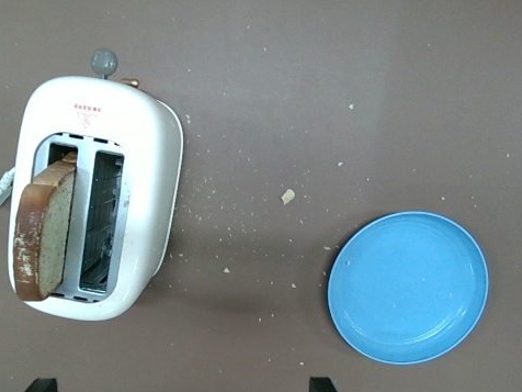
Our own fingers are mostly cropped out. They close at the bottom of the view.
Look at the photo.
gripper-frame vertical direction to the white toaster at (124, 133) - up
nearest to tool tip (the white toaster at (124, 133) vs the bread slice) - the bread slice
